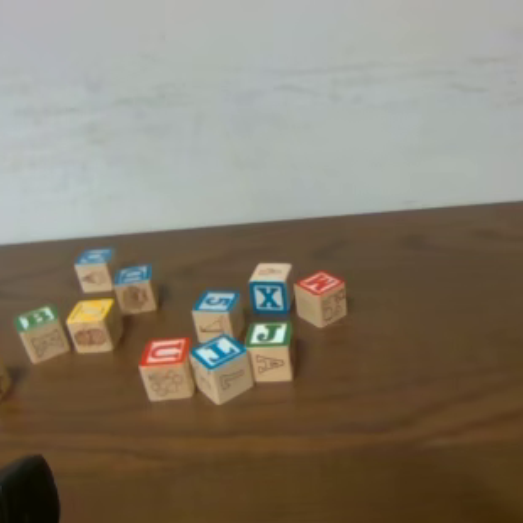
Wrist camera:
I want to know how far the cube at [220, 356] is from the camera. 14.0 in
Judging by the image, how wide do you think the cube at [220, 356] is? 1.5 in
